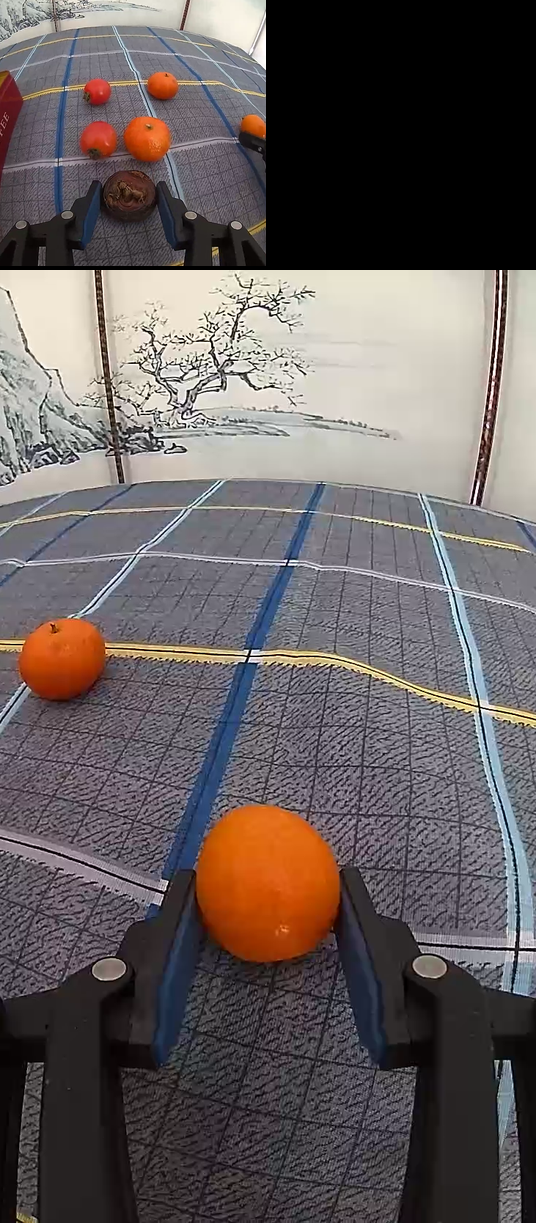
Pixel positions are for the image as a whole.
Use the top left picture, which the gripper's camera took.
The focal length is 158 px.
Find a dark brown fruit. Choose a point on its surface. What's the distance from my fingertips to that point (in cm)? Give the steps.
Where the fingertips would meet: at (128, 184), depth ≈ 13.1 cm
Dark brown fruit: at (129, 198), depth ≈ 10.0 cm
Forward = object depth - fingertip depth = 10.0 - 13.1 = -3.1 cm
Right of the fingertips ≈ 0.1 cm
Down from the fingertips ≈ 0.2 cm
Straight-line distance = √(forward² + right² + down²) = √((-3.1)² + 0.1² + 0.2²) = 3.1 cm
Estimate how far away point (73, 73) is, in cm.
21.6
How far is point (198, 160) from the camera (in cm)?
15.0
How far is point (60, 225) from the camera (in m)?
0.065
